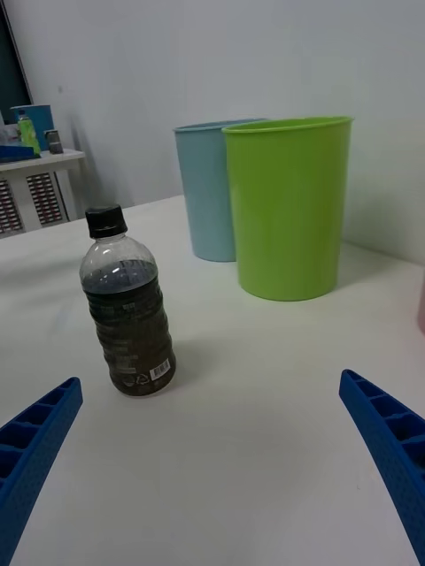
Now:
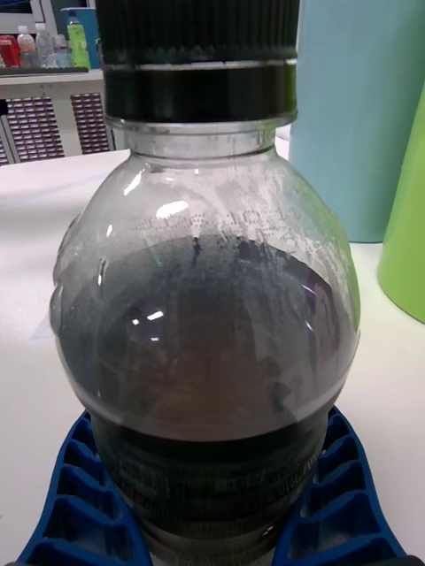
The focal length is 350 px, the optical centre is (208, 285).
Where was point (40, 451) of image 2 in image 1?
[63, 372]
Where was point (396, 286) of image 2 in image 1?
[240, 281]
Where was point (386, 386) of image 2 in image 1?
[227, 325]
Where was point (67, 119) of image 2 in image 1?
[24, 196]
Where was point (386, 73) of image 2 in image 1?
[219, 175]
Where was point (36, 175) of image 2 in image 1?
[16, 246]
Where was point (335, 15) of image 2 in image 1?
[189, 149]
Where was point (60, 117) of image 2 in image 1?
[18, 195]
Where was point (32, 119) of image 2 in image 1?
out of view
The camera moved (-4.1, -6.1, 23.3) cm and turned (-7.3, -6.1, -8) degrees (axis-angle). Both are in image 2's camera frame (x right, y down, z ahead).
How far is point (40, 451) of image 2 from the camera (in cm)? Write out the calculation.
Match in image 1: (63, 372)
Lens distortion: small
Corrected for the turn = (63, 372) rotated by (7.3, 6.1, 8) degrees = (100, 306)
Disparity in y = 306 - 451 = -145 px
Pixels from centre = 306 - 285 = 21 px
Depth = (focal length × move down - pixels from centre × move ahead) / disparity = (350 × (-6.1) - 21 × 23.3) / (-145) = (-2135 - 489.3) / (-145) = -2624.3 / (-145) = 18.1 cm
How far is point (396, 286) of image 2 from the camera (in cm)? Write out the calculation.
Match in image 1: (240, 281)
Lens distortion: small
Corrected for the turn = (240, 281) rotated by (7.3, 6.1, 8) degrees = (282, 243)
Disparity in x = 282 - 396 = -114 px
Pixels from centre = 282 - 208 = 74 px
Depth = (focal length × move right - pixels from centre × move ahead) / disparity = (350 × (-4.1) - 74 × 23.3) / (-114) = (-1435 - 1724.2) / (-114) = -3159.2 / (-114) = 27.7 cm
